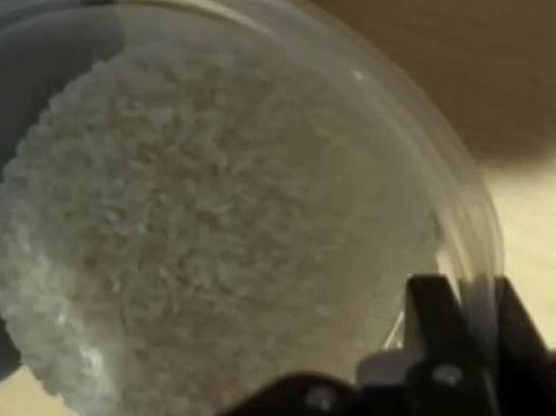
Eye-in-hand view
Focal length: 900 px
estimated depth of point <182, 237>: 7.8 inches.
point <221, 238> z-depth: 7.7 inches.
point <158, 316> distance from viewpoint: 8.0 inches.
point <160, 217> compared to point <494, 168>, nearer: Point <160, 217>.
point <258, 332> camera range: 7.8 inches.
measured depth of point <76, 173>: 7.9 inches.
